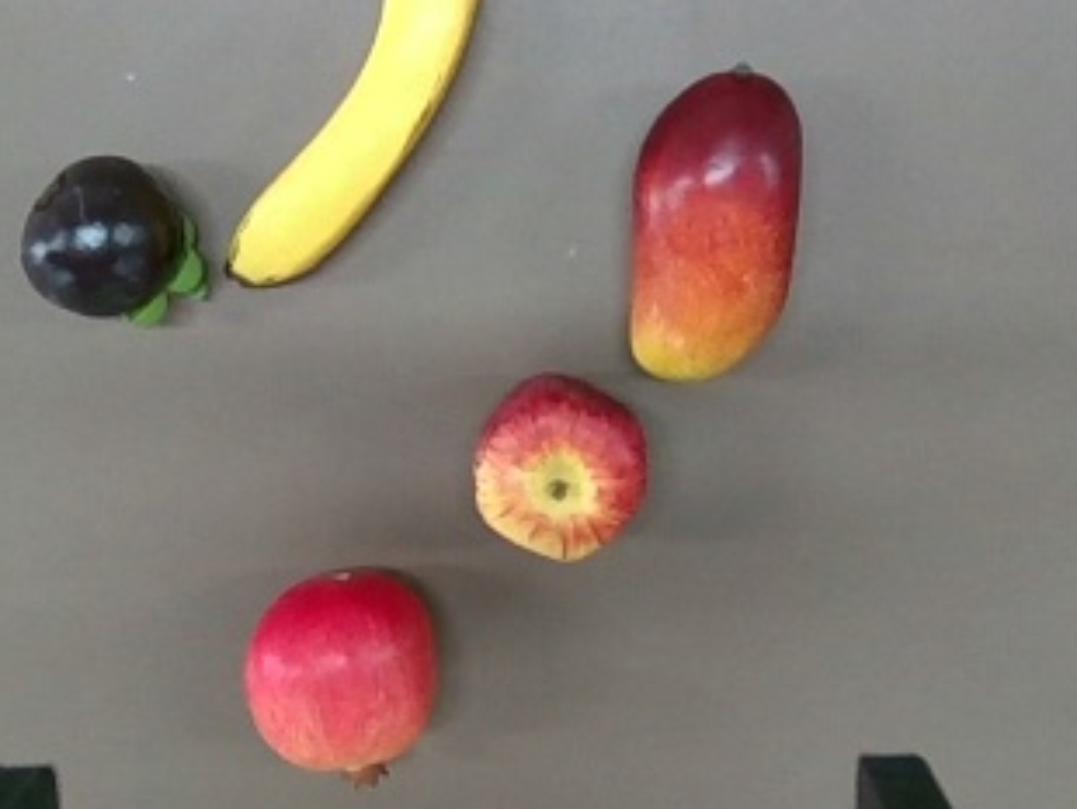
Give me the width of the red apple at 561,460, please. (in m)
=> approx. 0.066 meters
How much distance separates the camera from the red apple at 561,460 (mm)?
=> approx. 509 millimeters
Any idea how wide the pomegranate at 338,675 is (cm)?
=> approx. 7.6 centimeters
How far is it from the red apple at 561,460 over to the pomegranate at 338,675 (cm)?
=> approx. 12.2 centimeters
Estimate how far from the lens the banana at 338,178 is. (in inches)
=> approx. 20.3 inches
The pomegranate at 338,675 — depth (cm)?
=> approx. 52.1 centimeters
